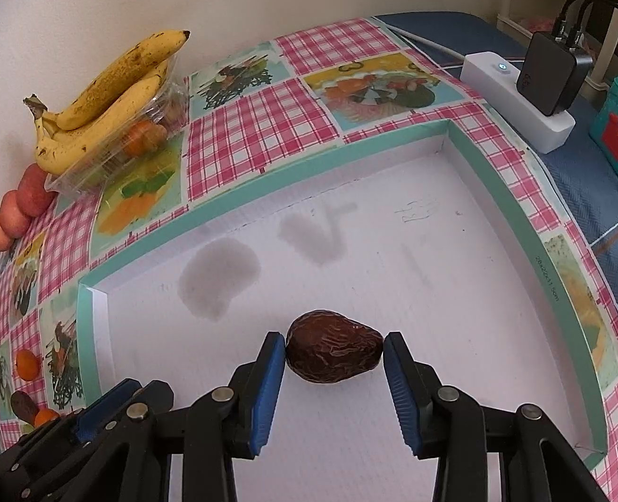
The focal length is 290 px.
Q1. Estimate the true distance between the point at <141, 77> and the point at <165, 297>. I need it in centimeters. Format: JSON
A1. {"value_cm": 23}

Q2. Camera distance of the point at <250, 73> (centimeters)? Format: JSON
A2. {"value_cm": 29}

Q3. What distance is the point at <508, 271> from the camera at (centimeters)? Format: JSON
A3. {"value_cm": 14}

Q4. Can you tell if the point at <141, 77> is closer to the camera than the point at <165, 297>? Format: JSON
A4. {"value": false}

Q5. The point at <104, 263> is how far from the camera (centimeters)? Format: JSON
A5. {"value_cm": 17}

